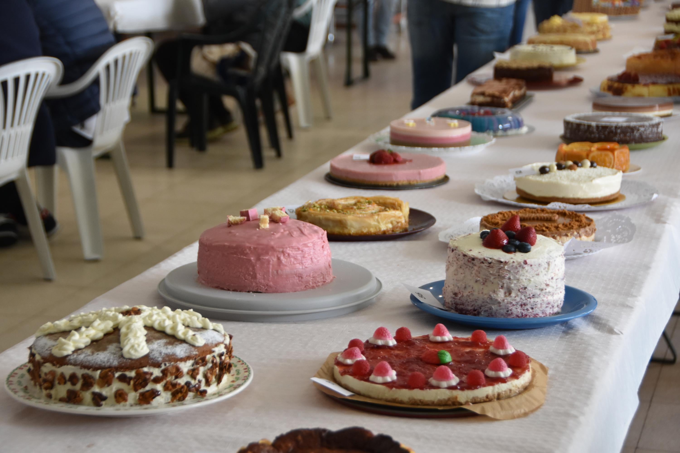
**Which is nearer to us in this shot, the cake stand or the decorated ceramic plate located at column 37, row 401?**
The decorated ceramic plate

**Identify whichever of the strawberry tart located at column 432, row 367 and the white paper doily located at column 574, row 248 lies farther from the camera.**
The white paper doily

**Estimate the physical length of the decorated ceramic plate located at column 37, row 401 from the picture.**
Around 0.28 m

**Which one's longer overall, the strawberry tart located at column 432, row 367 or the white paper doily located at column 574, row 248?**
The white paper doily

